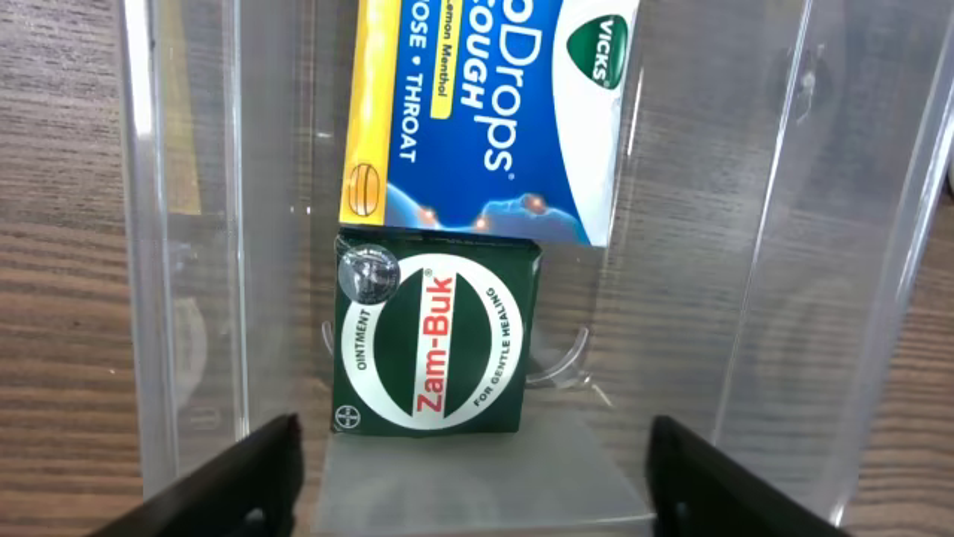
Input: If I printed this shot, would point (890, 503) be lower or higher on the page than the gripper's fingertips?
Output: lower
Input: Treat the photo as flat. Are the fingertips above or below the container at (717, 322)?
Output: below
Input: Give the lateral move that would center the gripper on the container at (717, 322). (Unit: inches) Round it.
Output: right by 4
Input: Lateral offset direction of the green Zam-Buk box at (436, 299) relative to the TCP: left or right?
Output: left
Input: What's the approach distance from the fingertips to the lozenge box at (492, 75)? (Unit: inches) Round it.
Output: 3
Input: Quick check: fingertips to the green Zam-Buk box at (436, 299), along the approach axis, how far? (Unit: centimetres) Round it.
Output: 5
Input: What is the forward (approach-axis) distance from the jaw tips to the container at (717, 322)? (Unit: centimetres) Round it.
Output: 10
